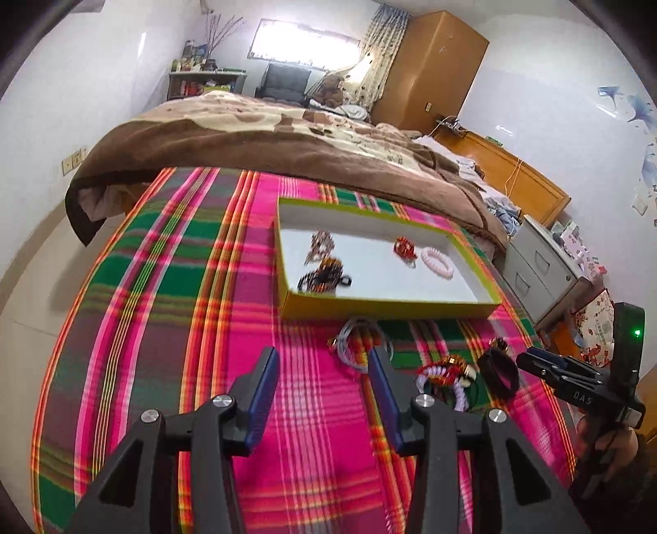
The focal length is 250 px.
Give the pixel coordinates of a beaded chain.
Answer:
(319,245)

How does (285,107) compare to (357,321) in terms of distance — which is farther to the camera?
(285,107)

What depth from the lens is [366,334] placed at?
0.217 metres

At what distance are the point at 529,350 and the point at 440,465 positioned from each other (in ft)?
0.923

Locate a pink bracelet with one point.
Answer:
[437,263]

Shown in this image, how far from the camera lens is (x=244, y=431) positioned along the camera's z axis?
2.66 inches

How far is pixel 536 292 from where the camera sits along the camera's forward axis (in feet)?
2.659

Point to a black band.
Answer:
(498, 372)

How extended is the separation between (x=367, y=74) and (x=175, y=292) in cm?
299.1

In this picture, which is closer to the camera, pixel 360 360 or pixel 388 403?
pixel 388 403

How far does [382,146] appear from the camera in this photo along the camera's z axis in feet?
3.513

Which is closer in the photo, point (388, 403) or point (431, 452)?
point (431, 452)

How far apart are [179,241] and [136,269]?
5.6 centimetres

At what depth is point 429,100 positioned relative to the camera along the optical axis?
5.499 ft

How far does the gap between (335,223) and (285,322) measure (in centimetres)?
16.5

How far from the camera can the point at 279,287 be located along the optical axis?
0.212 meters

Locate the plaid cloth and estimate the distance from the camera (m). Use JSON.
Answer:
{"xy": [173, 288], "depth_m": 0.185}

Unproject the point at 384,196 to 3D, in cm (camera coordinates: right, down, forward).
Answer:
(18.2, -28.3, 73.3)

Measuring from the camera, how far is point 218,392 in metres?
0.143

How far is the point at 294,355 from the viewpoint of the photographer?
18.2cm

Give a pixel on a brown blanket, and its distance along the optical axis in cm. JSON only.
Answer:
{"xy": [267, 140], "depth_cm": 66.8}

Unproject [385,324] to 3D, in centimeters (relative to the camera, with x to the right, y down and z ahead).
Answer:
(5.6, 3.5, 23.1)
